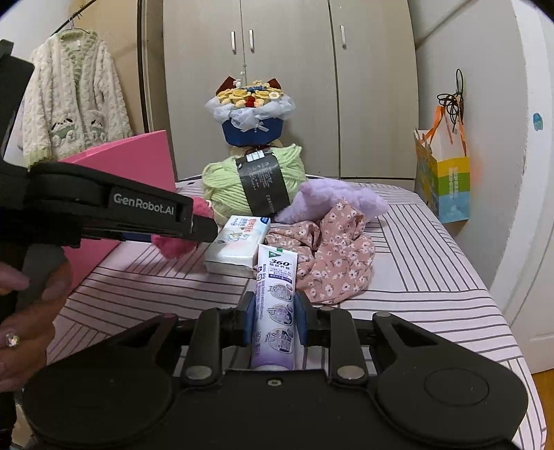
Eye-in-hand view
does the toothpaste tube near (276, 294) sit further than 8.8cm away from the lens yep
Going by depth from the camera, is the tissue pack near (239, 243) the nearer one relative to point (64, 183)? nope
If I drew a straight line from the floral cloth near (338, 255) to point (244, 309), how long would it be? Roughly is fine. The distance from the floral cloth near (338, 255) to point (244, 309) is 11cm.
Tell me if the floral cloth near (338, 255) is beyond 10cm from the camera. yep
